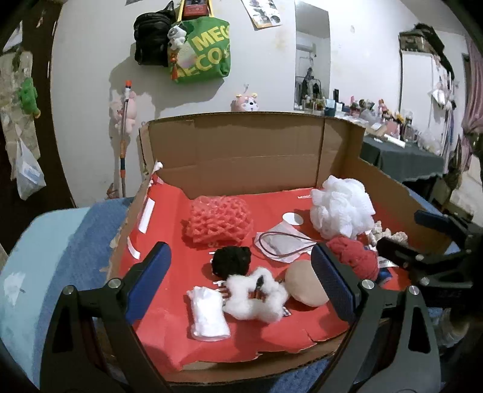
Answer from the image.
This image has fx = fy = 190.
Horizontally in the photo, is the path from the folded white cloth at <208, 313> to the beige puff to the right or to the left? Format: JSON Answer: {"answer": "right"}
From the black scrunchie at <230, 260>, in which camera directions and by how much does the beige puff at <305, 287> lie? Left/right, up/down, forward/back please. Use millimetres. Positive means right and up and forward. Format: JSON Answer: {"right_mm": 67, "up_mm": -22, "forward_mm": -21}
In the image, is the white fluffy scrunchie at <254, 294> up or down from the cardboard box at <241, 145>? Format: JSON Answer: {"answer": "down"}
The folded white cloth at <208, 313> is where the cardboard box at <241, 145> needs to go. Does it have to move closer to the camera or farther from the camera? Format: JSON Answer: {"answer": "closer"}
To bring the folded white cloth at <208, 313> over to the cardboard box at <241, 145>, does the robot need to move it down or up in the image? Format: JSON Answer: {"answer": "up"}
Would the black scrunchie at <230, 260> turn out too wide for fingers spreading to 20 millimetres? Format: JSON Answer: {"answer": true}
